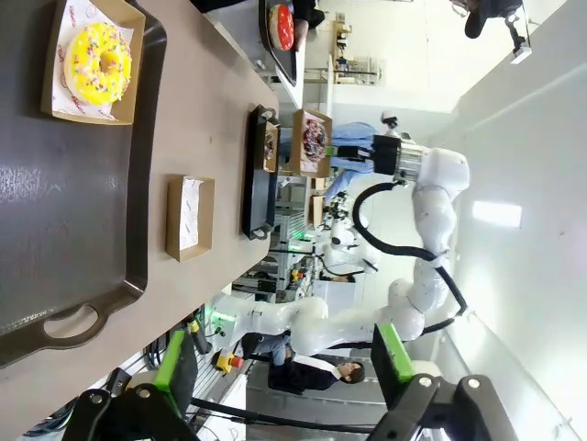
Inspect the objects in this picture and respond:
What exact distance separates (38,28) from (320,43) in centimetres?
473.0

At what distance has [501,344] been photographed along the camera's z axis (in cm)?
246.4

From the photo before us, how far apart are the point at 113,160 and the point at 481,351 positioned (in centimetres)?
353.2

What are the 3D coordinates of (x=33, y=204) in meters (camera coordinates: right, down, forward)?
(-0.254, -0.020, 0.255)

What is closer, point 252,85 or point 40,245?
point 40,245

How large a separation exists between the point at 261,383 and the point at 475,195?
330.6cm

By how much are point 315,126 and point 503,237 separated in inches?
110.49

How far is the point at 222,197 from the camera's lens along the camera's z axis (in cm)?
76.2

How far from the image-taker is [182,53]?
49.9 cm

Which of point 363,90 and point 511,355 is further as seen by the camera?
point 363,90

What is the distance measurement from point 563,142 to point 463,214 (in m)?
2.04

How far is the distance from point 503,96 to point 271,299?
9.679 ft

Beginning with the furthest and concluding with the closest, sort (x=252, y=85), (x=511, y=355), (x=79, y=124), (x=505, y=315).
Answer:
(x=505, y=315), (x=511, y=355), (x=252, y=85), (x=79, y=124)

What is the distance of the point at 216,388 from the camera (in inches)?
46.08

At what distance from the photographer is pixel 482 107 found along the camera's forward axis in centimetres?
314.7

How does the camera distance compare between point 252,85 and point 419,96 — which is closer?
point 252,85

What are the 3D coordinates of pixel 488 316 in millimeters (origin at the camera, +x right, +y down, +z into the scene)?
(1945, 908, 2824)

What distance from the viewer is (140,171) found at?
41.1 centimetres

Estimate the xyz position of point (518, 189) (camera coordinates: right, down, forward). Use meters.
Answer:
(1.991, -0.311, 2.448)

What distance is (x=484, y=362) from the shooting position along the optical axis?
2.70m

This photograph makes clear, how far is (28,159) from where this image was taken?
0.24 m

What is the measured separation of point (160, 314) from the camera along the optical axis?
0.53 m

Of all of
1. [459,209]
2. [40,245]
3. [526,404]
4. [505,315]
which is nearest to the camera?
[40,245]
